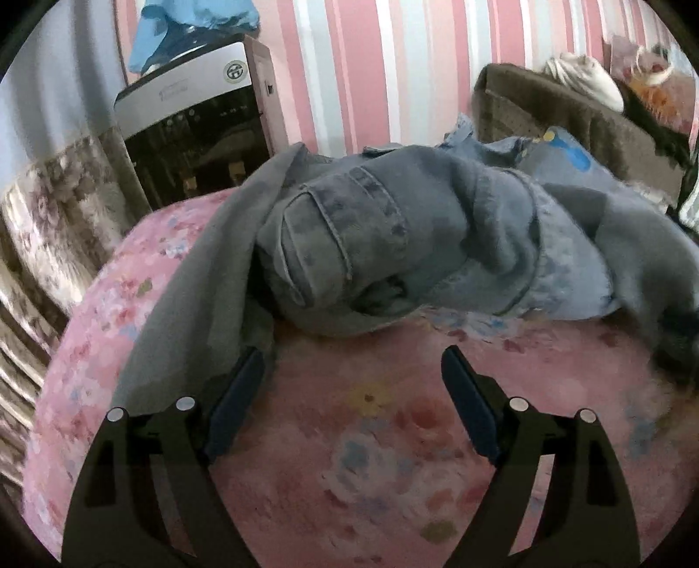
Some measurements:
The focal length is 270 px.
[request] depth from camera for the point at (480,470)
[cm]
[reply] Its depth is about 10.5 cm.
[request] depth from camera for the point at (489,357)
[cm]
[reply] Its depth is about 15.3 cm.
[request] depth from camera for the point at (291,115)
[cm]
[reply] Its depth is about 73.4 cm.
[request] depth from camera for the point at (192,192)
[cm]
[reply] Its depth is about 59.7 cm.
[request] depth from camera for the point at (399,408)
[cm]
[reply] Its depth is about 14.1 cm.
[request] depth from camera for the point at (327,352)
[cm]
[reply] Its depth is about 17.4 cm.
